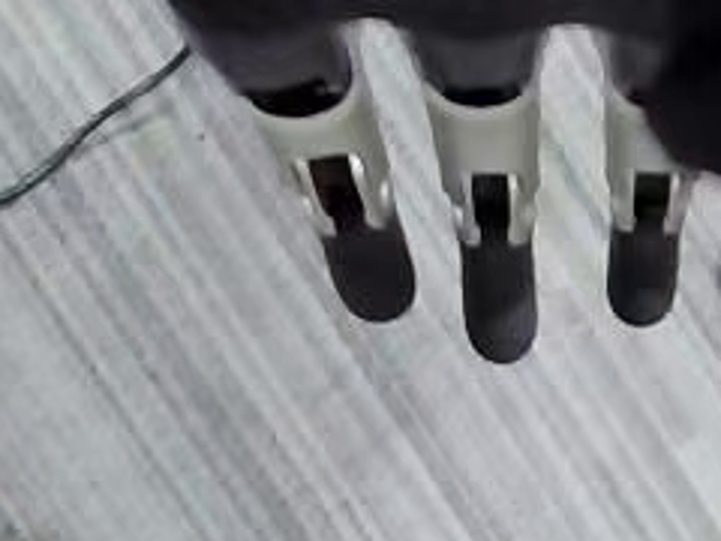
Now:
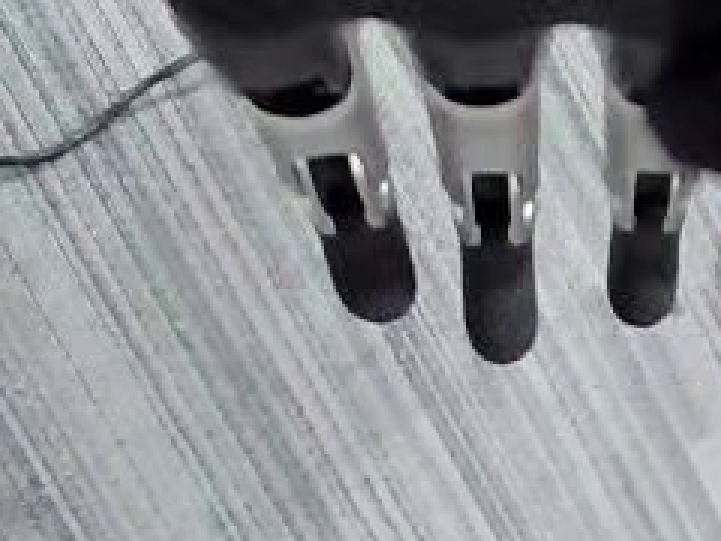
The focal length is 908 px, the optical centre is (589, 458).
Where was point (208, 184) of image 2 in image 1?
[169, 217]
